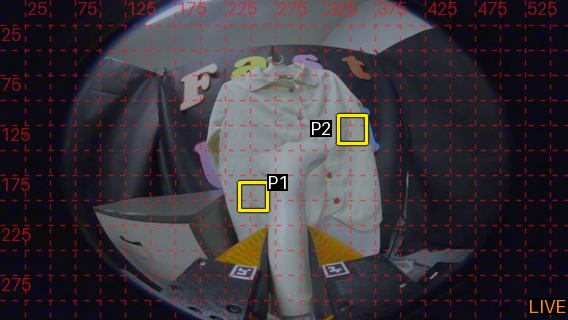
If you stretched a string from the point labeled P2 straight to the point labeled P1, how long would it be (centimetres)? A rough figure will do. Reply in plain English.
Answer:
The distance of the point labeled P2 from the point labeled P1 is about 32 centimeters.
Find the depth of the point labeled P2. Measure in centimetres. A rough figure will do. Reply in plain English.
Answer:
From the look of it, the point labeled P2 is 38 centimeters from the camera.
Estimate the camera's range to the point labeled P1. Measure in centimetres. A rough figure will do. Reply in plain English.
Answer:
In camera coordinates, the point labeled P1 has a depth of 34 centimeters.
